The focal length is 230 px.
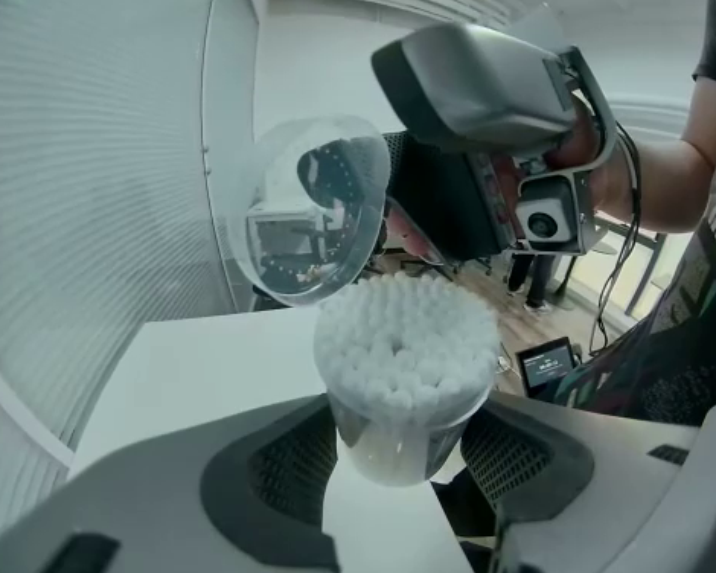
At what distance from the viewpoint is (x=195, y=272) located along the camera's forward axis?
0.909 meters

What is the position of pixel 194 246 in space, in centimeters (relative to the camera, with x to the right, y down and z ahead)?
(-70.4, -16.7, 89.8)

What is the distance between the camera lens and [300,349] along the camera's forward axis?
1.580ft

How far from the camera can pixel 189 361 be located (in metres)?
0.440

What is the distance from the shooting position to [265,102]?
5.454 feet

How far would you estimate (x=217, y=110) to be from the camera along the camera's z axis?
3.165ft

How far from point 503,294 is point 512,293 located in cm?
14.6

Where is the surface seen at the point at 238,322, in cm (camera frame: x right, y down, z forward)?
(-30.1, 8.9, 55.7)

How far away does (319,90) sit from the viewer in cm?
172.9

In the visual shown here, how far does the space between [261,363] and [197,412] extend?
15.1cm

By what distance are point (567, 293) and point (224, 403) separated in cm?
320.8

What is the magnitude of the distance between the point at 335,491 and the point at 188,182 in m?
1.120

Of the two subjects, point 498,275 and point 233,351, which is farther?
point 498,275

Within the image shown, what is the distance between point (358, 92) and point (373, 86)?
0.172m

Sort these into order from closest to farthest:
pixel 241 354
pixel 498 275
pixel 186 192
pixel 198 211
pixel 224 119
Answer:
pixel 241 354, pixel 186 192, pixel 198 211, pixel 224 119, pixel 498 275

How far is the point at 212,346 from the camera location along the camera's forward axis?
1.588ft

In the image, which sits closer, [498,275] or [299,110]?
[299,110]

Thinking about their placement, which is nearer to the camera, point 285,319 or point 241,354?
point 241,354

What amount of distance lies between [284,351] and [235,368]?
105 mm

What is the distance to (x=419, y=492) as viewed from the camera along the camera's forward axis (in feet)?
0.792

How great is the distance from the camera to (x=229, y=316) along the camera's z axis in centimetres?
57.9

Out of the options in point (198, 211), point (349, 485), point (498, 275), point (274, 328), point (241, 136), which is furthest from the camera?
point (498, 275)

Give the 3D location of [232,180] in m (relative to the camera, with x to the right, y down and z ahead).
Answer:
(-0.810, -0.659, 1.327)
